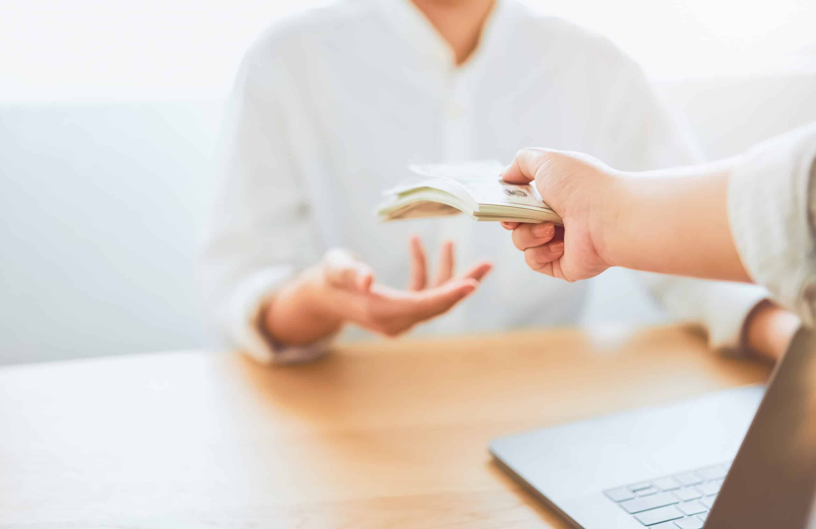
Next, the distance between the white sleeve cuff at (251, 321) and the stack of banknotes at (463, 195). Report lengths in meters. Just the number.
Answer:
0.415
the depth at the stack of banknotes at (463, 195), in meters? Just the number.
Answer:
0.680
From where this photo was taken, how far away is the white sleeve cuff at (251, 321), in meters? Just the number.
Answer:
1.024
Please estimate how far the spot at pixel (566, 194) lies from the spot at pixel (736, 63). Report lengths in meters. Just the number.
Answer:
0.602
Please tell me the depth of the spot at pixel (38, 219) as seen from the camera. Report lengths in meters. Just the number.
Answer:
1.437
